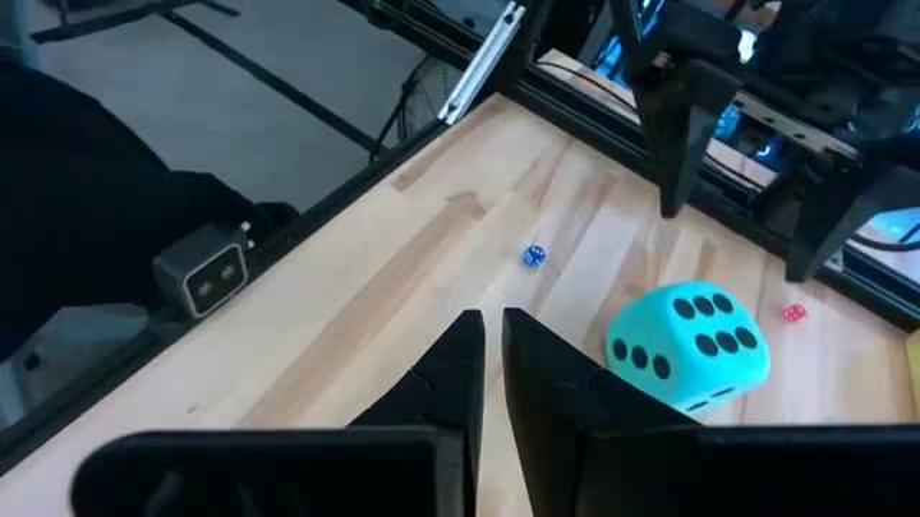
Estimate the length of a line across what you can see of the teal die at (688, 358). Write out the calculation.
Real span: about 8.7 cm
Edge pixels: (655, 291), (712, 405)
Span in the image = sqrt((712 - 655)^2 + (405 - 291)^2) = 127 px
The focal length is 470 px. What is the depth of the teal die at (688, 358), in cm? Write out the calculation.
Depth = focal length * real span / span in the image = 470 * 8.7 / 127 = 32.2 cm
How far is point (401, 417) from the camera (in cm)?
6.0
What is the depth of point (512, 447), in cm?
31.6
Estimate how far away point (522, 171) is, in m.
0.51
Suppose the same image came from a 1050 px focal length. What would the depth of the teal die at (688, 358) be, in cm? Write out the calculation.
Depth = focal length * real span / span in the image = 1050 * 8.7 / 127 = 71.9 cm
